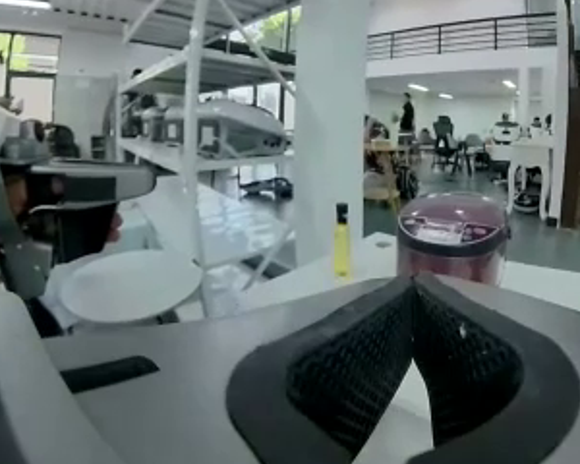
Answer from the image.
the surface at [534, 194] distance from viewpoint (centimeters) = 245.0
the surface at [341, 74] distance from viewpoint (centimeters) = 109.7
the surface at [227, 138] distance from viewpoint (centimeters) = 119.7
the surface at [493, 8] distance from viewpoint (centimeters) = 400.1
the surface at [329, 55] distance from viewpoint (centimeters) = 104.2
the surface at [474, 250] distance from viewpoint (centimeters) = 48.0
